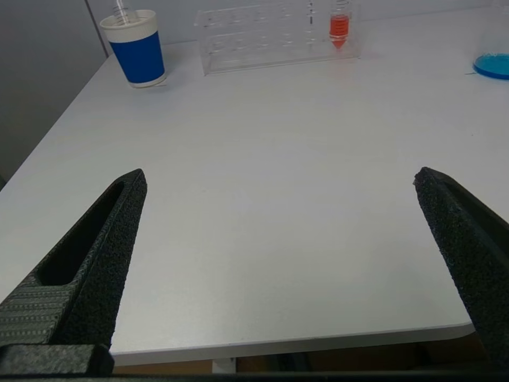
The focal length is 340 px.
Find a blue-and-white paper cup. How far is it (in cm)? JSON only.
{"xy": [131, 37], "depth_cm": 47.0}
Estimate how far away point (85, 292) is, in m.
0.076
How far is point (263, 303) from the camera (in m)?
0.229
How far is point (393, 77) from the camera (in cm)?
45.4
